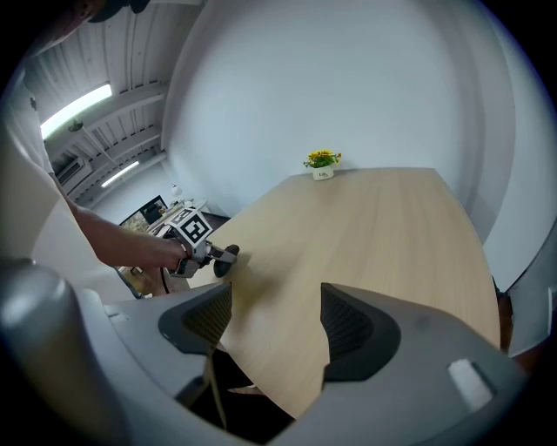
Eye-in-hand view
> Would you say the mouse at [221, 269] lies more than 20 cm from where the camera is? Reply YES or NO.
YES.
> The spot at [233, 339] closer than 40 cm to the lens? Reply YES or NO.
YES.
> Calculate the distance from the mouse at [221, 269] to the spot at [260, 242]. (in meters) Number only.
0.156
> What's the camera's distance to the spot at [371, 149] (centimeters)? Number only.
59.5
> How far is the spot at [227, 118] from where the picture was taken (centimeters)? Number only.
105.2
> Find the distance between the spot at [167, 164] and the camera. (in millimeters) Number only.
3363
